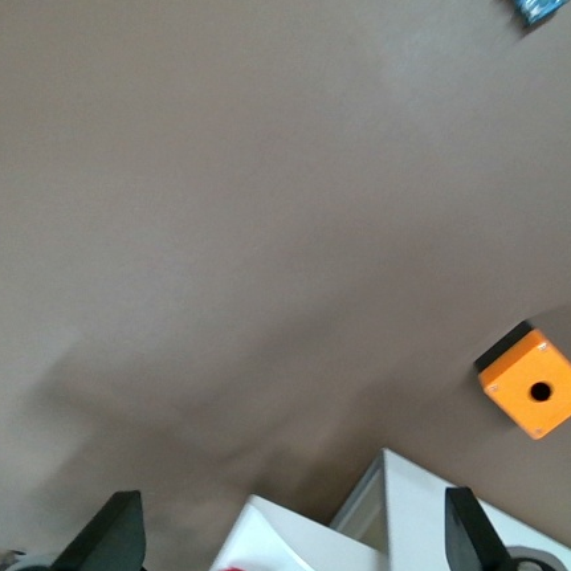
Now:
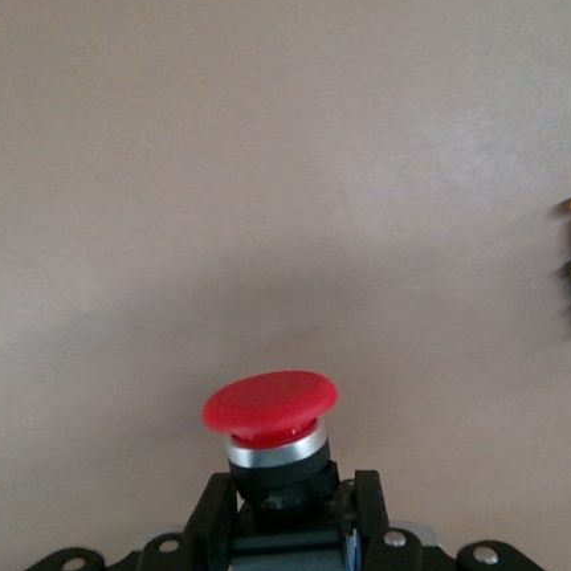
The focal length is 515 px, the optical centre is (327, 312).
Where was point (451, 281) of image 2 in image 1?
[430, 30]
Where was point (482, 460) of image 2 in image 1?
[490, 145]
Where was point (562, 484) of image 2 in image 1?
[548, 141]
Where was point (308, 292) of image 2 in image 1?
[342, 75]
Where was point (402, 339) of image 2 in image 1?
[412, 83]
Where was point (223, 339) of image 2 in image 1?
[301, 129]
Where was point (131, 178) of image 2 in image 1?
[211, 45]
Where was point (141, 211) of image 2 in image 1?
[224, 65]
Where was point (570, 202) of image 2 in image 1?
out of view
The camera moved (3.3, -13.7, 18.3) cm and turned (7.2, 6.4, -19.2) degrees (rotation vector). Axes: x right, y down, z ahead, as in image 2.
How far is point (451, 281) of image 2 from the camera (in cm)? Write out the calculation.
In image 1: (430, 30)
Lens distortion: small
Corrected for the turn = (430, 30) rotated by (-7.2, -6.4, 19.2) degrees = (438, 149)
Disparity in y = 149 - 281 = -132 px
Pixels from centre = 149 - 312 = -163 px
Depth = (focal length * move down - pixels from centre * move ahead) / disparity = (515 * (-13.7) - (-163) * 18.3) / (-132) = (-7055.5 - (-2982.9)) / (-132) = -4072.6 / (-132) = 30.9 cm
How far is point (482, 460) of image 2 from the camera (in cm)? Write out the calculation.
In image 1: (490, 145)
Lens distortion: small
Corrected for the turn = (490, 145) rotated by (-7.2, -6.4, 19.2) degrees = (459, 266)
Disparity in y = 266 - 460 = -194 px
Pixels from centre = 266 - 312 = -46 px
Depth = (focal length * move down - pixels from centre * move ahead) / disparity = (515 * (-13.7) - (-46) * 18.3) / (-194) = (-7055.5 - (-841.8)) / (-194) = -6213.7 / (-194) = 32.0 cm
